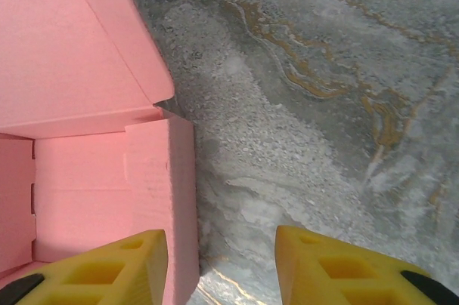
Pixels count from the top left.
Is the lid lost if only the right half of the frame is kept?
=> yes
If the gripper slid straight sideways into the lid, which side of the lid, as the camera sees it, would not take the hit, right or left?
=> left
